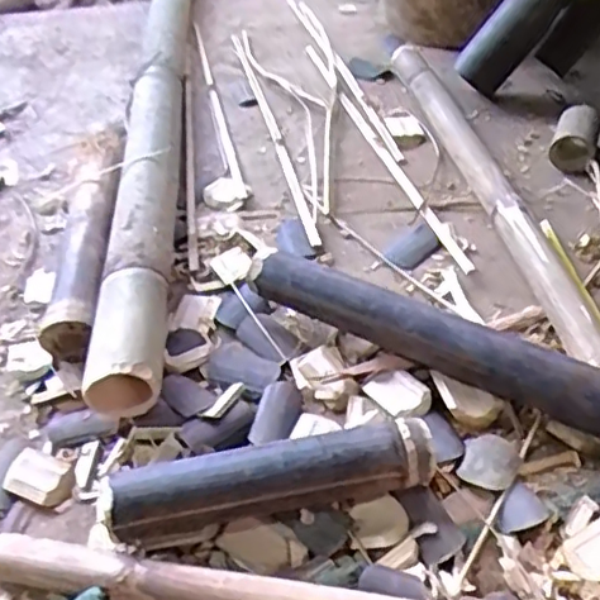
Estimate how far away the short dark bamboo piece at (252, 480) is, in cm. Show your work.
Edge pixels: (109, 510), (430, 449)
Real span: about 27.1 cm
Span in pixels = sqrt((430 - 109)^2 + (510 - 449)^2) = 327 px
Focal length: about 740 px
Depth = focal length * real span / span in pixels = 740 * 27.1 / 327 = 61.3 cm
